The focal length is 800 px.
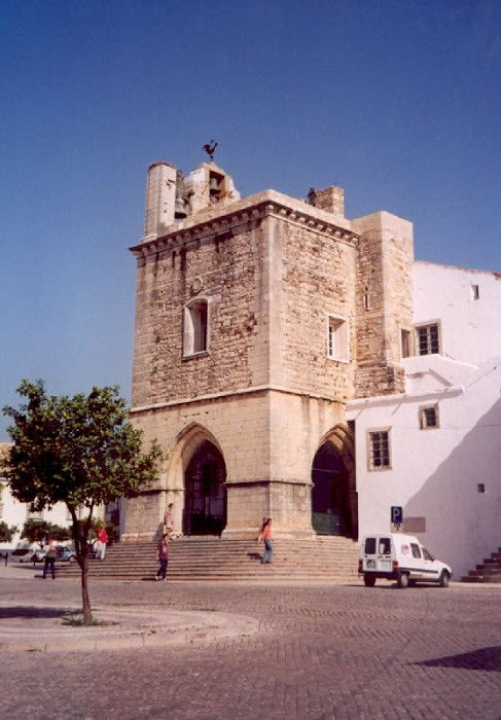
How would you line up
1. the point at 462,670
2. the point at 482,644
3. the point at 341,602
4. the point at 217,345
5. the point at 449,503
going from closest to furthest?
the point at 462,670 → the point at 482,644 → the point at 341,602 → the point at 449,503 → the point at 217,345

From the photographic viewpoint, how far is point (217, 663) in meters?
8.19

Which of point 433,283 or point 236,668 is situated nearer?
point 236,668

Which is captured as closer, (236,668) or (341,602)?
(236,668)

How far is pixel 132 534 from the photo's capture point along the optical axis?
30984 millimetres

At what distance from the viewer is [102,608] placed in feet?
46.7

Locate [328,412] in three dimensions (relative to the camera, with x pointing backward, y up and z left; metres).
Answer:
(-29.75, -1.97, -2.90)

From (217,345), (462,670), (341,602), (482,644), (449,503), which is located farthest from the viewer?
(217,345)

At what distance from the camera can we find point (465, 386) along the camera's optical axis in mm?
26406

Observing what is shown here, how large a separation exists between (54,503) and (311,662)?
546 cm

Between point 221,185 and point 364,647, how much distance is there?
95.9 ft

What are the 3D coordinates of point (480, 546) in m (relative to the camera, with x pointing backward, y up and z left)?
(-24.67, -5.75, -7.10)

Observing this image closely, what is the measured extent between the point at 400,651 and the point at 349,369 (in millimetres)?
22666

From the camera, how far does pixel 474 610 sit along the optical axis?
13.8 meters

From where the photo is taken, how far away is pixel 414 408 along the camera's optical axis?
90.9ft

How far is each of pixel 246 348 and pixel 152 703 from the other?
23194 mm

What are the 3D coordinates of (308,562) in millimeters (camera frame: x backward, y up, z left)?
(-24578, -6202, -1767)

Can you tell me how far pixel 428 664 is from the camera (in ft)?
25.7

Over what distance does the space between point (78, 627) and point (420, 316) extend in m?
23.9

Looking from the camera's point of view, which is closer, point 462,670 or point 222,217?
point 462,670

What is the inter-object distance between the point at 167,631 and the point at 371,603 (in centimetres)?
622

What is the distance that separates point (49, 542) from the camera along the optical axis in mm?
27547

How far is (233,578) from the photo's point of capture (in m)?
23.5
